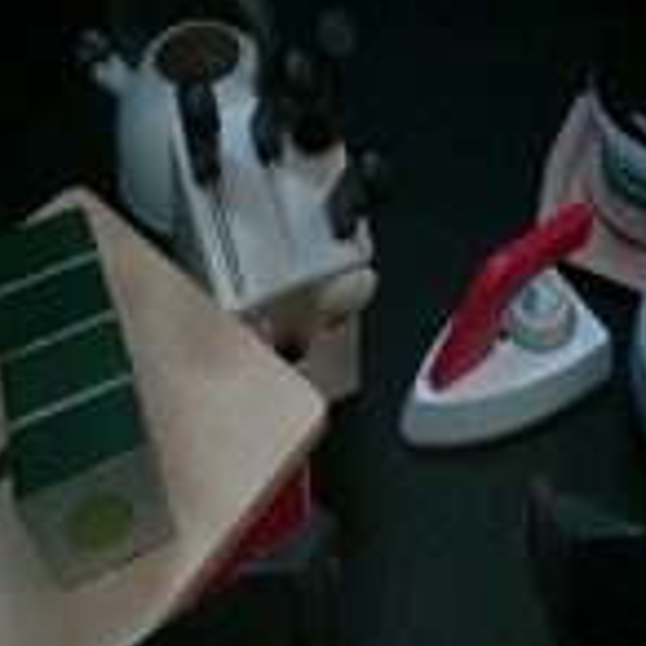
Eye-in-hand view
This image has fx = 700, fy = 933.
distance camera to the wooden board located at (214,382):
30.9 cm
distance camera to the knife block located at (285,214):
34.7 cm
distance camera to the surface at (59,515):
24.7 cm
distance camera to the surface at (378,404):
41.6 cm
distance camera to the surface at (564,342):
39.7 cm
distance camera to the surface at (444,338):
39.7 cm
